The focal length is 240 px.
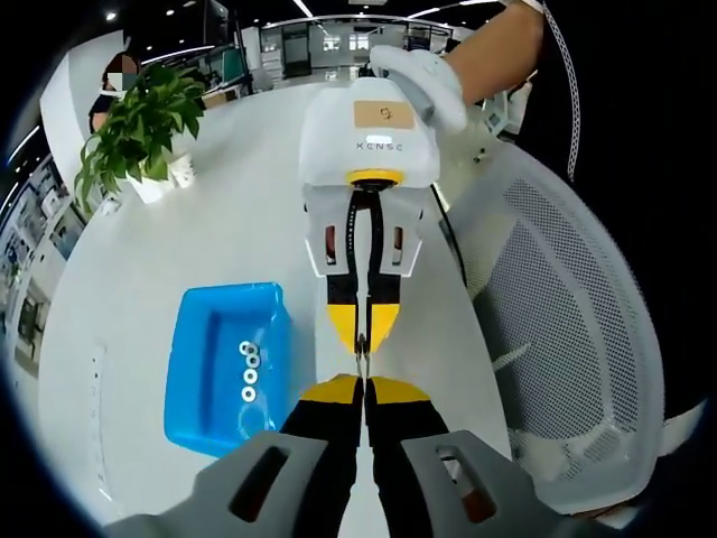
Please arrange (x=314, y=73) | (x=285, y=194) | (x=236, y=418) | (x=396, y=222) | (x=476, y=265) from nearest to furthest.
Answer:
(x=396, y=222), (x=236, y=418), (x=476, y=265), (x=285, y=194), (x=314, y=73)

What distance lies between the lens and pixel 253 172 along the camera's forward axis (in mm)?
439

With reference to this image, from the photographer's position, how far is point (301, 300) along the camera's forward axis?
26.4 centimetres

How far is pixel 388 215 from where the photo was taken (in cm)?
15.6

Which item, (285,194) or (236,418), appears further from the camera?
(285,194)

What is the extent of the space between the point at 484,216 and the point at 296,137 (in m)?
0.512

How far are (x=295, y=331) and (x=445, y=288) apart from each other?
181mm

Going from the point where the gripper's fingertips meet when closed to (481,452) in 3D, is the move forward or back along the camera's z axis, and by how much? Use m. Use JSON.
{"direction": "back", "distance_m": 0.072}

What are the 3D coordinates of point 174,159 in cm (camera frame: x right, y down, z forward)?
(-42.8, -25.1, 36.4)

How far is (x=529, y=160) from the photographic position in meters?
0.209

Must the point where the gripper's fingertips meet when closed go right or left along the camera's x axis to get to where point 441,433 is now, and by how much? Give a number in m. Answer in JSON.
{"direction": "right", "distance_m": 0.021}

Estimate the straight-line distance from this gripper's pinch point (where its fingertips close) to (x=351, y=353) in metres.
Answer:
0.117

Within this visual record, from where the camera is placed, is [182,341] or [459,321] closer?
[182,341]

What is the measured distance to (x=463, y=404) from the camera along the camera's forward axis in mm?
194

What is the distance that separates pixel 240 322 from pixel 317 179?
0.679 ft

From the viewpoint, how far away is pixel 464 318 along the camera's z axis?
24.9cm

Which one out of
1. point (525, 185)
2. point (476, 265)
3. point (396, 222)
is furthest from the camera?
point (476, 265)

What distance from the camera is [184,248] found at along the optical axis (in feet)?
1.028

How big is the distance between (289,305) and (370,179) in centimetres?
19.9

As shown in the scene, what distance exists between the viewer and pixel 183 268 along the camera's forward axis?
289mm

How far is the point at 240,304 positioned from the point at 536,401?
0.344 meters

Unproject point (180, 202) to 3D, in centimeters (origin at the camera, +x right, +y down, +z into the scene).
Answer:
(-40.3, -15.0, 39.4)

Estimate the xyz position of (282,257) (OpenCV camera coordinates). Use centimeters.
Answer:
(-10.6, -1.7, 30.2)

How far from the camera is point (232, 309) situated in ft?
0.782

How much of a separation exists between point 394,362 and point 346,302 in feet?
0.329

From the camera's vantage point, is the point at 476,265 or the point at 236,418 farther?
the point at 476,265

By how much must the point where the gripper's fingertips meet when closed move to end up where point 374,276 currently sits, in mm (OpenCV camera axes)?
(5, -54, 48)
